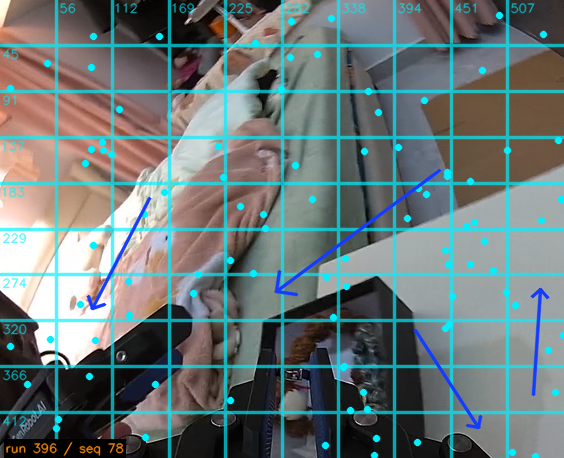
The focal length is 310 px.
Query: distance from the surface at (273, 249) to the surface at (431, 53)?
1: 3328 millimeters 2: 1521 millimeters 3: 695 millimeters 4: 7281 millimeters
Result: 2
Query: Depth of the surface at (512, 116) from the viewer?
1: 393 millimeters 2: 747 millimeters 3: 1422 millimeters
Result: 2
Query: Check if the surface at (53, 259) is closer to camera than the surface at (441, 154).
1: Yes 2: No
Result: 2
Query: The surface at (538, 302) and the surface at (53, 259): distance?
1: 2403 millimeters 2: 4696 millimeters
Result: 1
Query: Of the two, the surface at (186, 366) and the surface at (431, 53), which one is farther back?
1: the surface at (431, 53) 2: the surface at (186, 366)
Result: 1
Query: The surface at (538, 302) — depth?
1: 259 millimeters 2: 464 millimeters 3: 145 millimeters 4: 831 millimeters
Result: 3
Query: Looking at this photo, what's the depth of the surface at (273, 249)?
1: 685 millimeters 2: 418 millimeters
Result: 2
